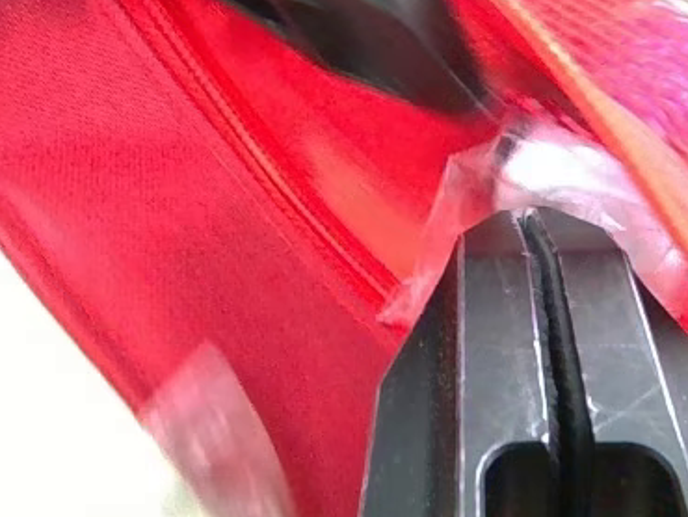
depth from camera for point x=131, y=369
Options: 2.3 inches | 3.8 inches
3.8 inches

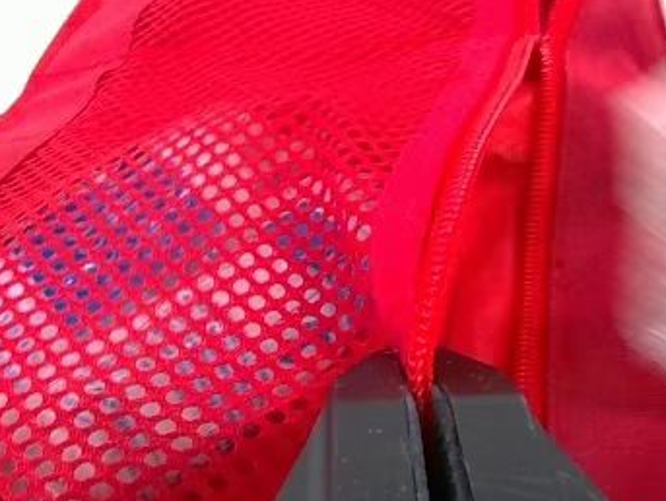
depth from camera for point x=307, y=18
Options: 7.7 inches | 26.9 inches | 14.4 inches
7.7 inches

